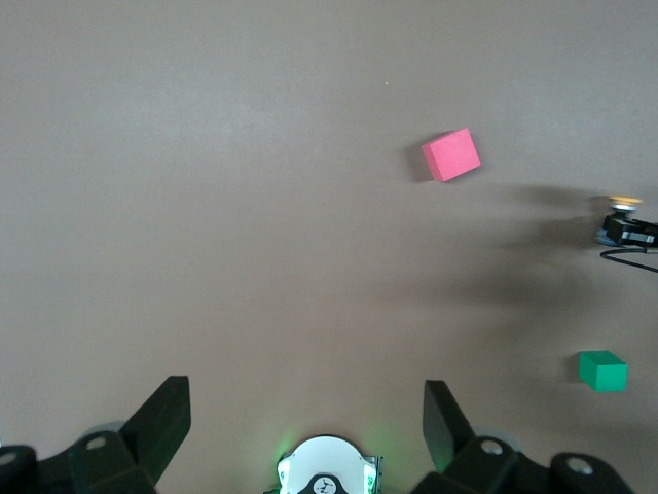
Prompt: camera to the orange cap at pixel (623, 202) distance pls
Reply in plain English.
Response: I'd estimate 24.2 inches.

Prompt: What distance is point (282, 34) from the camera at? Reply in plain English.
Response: That's 24.0 inches.

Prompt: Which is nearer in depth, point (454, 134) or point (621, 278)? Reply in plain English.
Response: Pretty sure it's point (454, 134).

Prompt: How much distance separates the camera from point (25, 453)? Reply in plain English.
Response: 3.9 inches or so.

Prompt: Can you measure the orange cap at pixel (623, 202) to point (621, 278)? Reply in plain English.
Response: Roughly 5.6 inches in a straight line.

